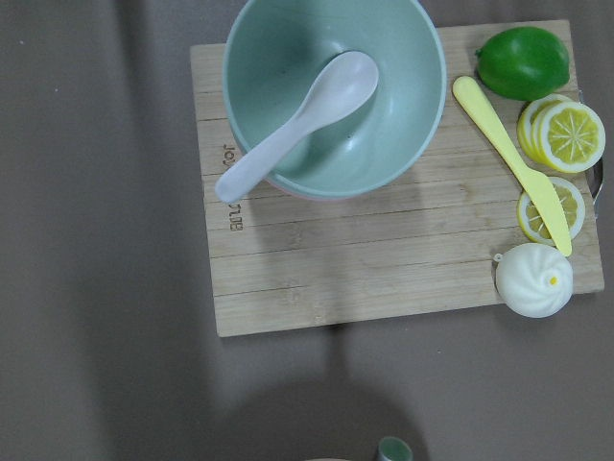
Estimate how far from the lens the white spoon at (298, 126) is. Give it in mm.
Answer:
Approx. 276 mm.
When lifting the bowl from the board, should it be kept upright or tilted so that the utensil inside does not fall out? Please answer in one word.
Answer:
Upright
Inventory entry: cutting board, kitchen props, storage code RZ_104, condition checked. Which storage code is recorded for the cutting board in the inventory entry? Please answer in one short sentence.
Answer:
The recorded storage code is RZ_104.
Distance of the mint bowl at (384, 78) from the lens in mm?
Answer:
Approx. 307 mm.
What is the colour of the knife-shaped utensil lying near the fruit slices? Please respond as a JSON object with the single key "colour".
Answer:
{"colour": "yellow"}
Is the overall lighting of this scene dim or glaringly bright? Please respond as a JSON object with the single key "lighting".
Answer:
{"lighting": "dim"}
